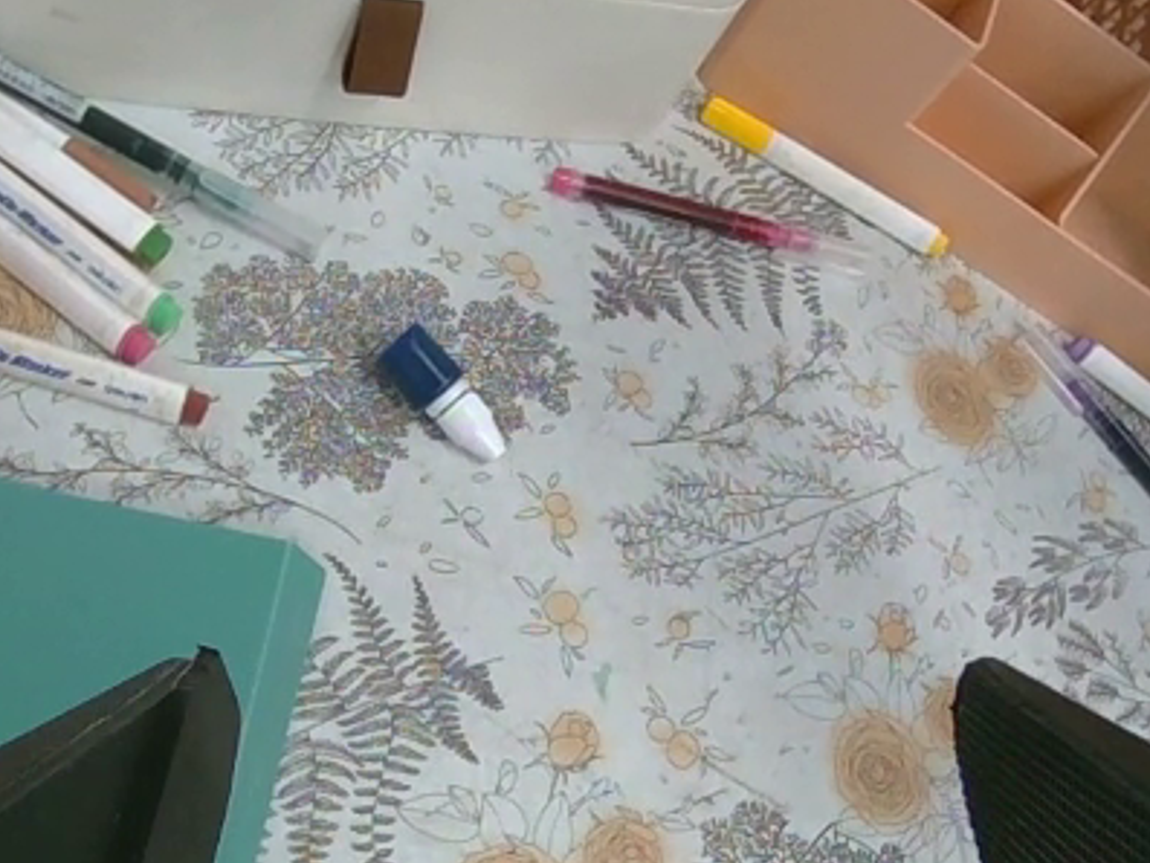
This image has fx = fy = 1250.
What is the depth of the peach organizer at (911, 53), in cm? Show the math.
Physical size ≈ 10.7 cm
Edges: (1000, 282), (1148, 64)
Size in the image = sqrt((1148 - 1000)^2 + (282 - 64)^2) = 263 px
Depth = focal length * physical size / size in the image = 1250 * 10.7 / 263 = 50.9 cm
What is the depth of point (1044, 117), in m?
0.523
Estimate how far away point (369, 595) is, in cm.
38.3
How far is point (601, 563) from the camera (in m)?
0.422
